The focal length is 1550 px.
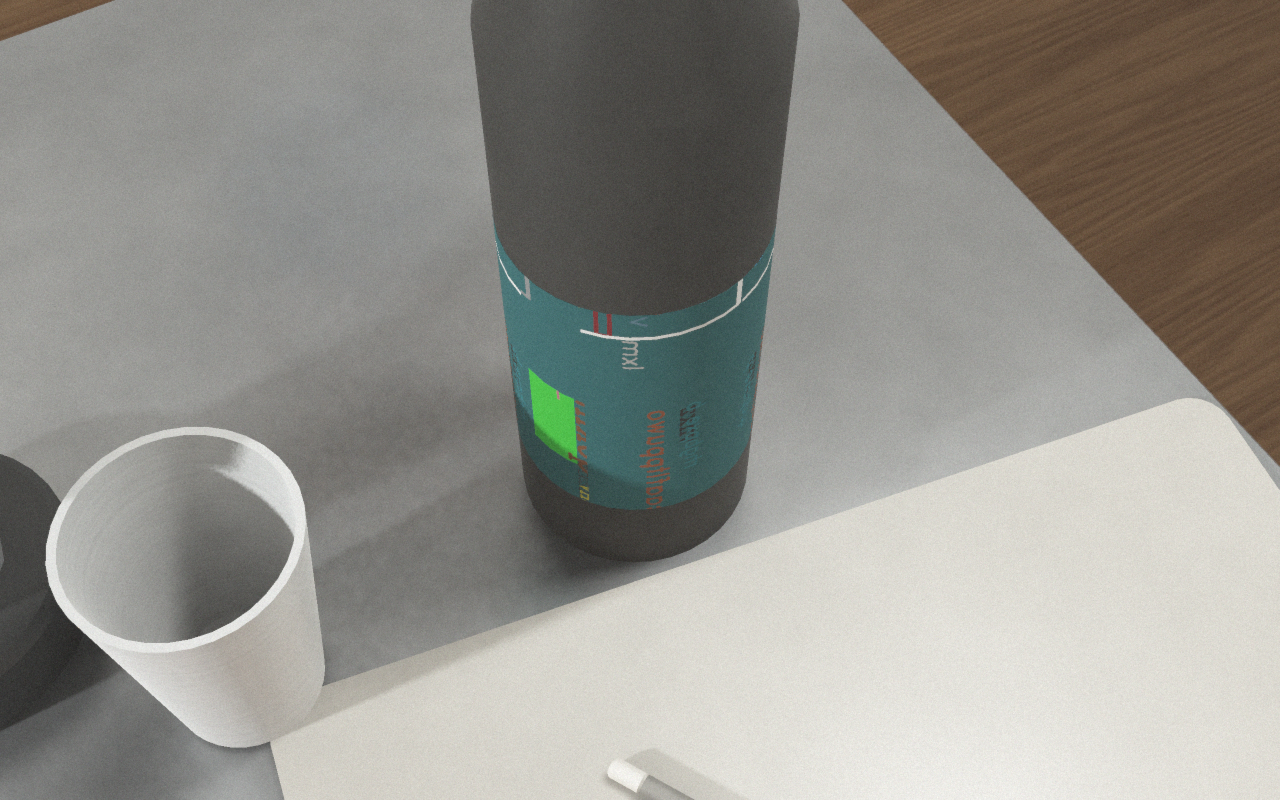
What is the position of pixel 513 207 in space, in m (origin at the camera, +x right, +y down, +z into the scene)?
(-0.036, -0.055, 0.439)

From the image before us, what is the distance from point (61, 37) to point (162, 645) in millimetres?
403

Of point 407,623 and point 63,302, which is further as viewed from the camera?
point 63,302

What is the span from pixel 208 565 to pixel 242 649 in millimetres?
84

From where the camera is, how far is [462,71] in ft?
2.38

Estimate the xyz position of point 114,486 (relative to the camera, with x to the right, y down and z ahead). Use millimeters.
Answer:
(-166, 27, 489)

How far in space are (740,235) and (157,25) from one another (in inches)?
16.48

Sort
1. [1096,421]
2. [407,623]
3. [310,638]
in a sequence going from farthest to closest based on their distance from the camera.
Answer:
[1096,421], [407,623], [310,638]

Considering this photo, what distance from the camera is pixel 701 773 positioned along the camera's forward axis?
1.756ft

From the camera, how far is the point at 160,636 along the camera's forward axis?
21.13 inches

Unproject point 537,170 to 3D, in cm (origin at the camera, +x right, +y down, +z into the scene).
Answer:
(-2.7, -6.1, 41.4)

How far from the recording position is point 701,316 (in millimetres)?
462

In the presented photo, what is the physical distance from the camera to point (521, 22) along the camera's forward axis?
1.275ft

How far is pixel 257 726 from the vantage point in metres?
0.52

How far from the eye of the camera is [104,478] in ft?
1.59

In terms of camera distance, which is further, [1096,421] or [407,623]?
[1096,421]

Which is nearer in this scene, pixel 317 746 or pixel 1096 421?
pixel 317 746

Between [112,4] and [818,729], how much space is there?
0.49 m

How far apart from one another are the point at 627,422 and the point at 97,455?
235 millimetres

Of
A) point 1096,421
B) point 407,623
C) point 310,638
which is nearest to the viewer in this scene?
point 310,638

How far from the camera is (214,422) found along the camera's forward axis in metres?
0.62

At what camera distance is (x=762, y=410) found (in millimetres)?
621
